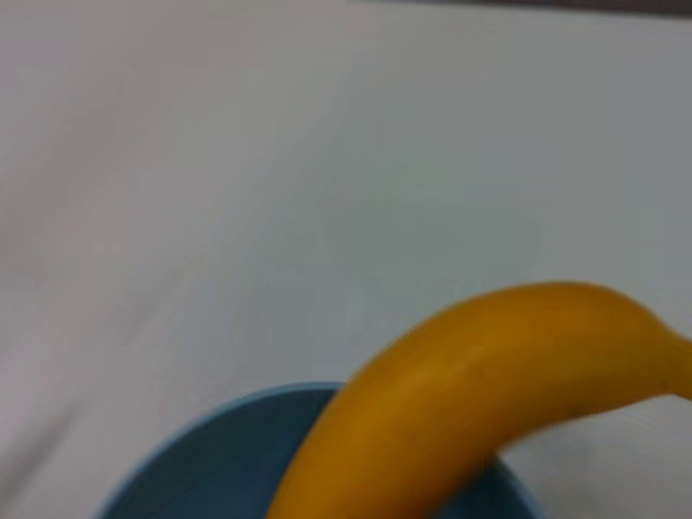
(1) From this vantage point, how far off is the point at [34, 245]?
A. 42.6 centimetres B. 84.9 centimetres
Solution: A.
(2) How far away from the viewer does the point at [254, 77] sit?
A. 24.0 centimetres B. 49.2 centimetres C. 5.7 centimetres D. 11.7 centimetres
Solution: B.
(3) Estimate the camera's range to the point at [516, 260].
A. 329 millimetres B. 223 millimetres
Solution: A.
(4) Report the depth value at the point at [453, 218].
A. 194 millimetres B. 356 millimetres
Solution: B.
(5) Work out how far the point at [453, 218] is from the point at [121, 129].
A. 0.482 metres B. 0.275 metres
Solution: B.
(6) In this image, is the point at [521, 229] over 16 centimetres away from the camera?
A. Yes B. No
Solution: A.
